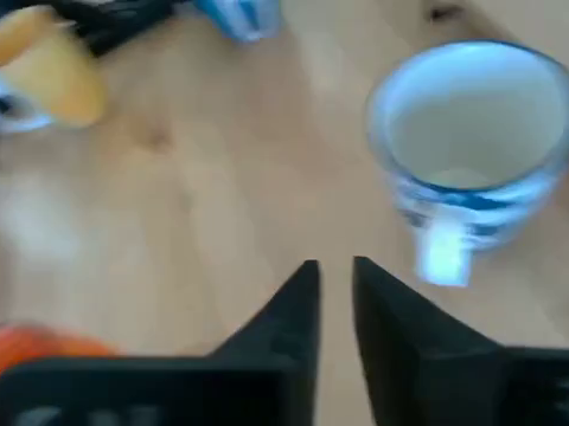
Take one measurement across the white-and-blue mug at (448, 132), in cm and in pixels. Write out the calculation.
True span ~ 9.2 cm
Edges: (389, 76), (533, 211)
Span in pixels = sqrt((533 - 389)**2 + (211 - 76)**2) = 197 px
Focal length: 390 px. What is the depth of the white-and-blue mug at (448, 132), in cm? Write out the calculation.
Depth = focal length * true span / span in pixels = 390 * 9.2 / 197 = 18.2 cm
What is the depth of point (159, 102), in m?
0.409
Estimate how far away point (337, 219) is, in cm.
28.4
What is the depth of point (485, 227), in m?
0.171
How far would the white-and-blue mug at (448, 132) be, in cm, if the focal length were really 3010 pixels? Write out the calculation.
Depth = focal length * true span / span in pixels = 3010 * 9.2 / 197 = 140.6 cm
